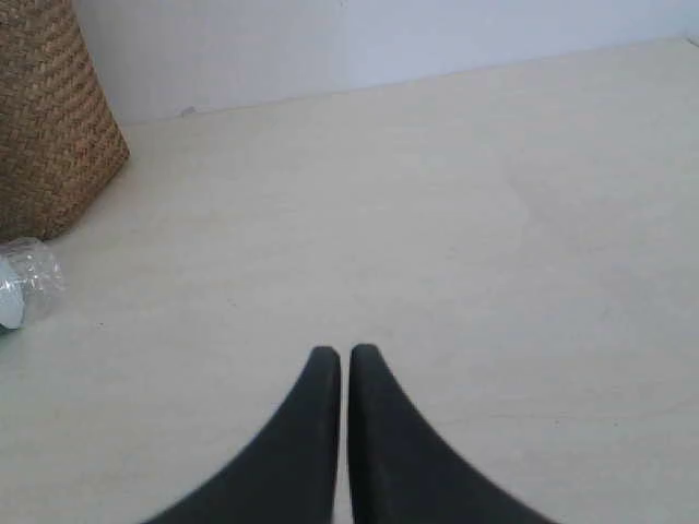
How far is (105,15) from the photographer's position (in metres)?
0.591

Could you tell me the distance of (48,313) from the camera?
1.331ft

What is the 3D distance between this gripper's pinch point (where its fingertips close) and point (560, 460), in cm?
17.8

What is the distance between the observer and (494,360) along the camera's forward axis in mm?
301

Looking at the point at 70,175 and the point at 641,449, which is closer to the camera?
the point at 641,449

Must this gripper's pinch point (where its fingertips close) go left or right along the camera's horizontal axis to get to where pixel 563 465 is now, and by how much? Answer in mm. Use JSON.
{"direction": "right", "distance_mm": 99}

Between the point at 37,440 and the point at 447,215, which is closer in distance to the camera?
the point at 37,440

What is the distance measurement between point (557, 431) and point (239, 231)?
11.18 inches

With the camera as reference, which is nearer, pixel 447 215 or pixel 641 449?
pixel 641 449

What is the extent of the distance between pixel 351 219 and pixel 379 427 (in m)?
0.354

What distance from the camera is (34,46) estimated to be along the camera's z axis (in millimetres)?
428

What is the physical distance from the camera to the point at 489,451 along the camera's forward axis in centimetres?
25.9

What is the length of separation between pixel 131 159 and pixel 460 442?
1.576 ft

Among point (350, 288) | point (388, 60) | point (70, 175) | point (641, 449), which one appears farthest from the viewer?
point (388, 60)

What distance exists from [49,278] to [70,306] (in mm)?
48

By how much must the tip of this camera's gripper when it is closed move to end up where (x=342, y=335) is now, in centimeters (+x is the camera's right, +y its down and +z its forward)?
(-0.3, 2.8, 21.5)

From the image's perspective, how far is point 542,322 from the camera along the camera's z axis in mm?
316

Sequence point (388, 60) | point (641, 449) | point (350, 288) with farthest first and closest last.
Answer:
point (388, 60) > point (350, 288) > point (641, 449)

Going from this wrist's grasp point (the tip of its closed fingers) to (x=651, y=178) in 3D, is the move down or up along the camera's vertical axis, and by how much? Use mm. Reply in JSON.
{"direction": "up", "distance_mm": 78}

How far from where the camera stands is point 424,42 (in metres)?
0.612

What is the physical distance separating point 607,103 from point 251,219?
352 mm

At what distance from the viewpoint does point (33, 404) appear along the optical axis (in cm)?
33.4

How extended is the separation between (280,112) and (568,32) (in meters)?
0.337

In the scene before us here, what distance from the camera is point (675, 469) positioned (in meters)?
0.238

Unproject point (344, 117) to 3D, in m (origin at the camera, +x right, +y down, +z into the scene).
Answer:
(-0.003, -0.134, 0.593)

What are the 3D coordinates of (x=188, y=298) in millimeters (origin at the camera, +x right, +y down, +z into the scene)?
(-115, 43, 390)

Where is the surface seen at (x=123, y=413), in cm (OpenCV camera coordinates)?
(-13.0, 10.1, 31.6)
